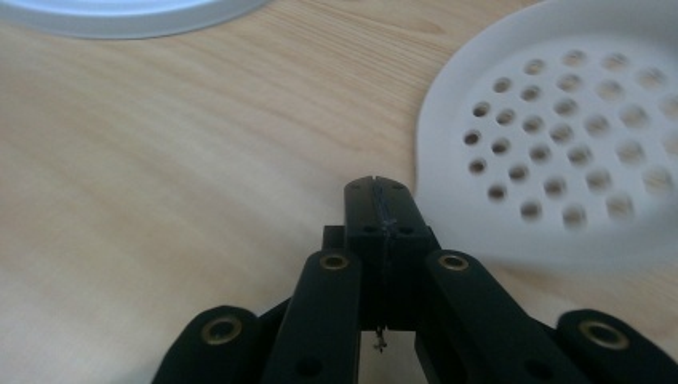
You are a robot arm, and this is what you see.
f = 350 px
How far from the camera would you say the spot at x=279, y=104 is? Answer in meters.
0.155m
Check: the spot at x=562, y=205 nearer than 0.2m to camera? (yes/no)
yes
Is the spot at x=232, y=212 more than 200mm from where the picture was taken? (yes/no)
no
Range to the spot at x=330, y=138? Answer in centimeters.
14.9cm
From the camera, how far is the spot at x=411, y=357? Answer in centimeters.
9.2cm
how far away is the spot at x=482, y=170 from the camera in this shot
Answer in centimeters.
14.0cm
